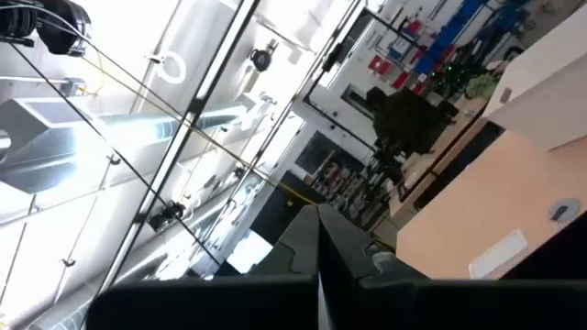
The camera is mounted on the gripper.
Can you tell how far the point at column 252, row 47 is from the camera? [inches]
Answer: 159.3
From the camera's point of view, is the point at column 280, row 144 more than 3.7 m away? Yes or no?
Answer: yes
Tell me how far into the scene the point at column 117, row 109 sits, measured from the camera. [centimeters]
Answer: 265.9
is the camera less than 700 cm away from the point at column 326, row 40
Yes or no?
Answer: yes
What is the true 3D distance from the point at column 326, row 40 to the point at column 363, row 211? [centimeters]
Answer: 323.5
